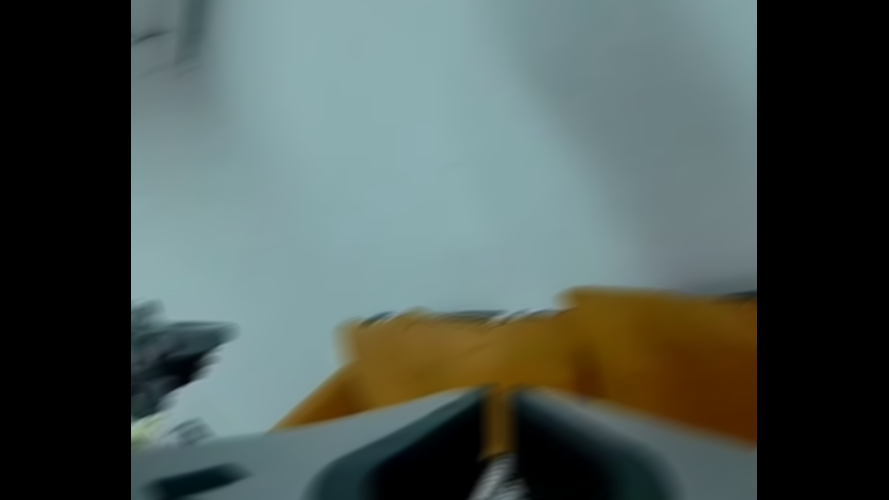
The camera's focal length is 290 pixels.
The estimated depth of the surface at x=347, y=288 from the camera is 50.2 in.
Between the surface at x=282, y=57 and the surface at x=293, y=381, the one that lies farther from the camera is the surface at x=293, y=381.
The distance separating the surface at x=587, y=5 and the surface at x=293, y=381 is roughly 86.0 in.
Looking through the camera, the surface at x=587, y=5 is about 11.7 in away.
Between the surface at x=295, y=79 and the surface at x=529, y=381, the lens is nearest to the surface at x=529, y=381.
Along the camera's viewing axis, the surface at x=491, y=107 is 18.7 in out.
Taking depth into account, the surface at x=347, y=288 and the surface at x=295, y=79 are 33.4 in apart.
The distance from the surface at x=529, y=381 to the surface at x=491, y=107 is 18.9 in.
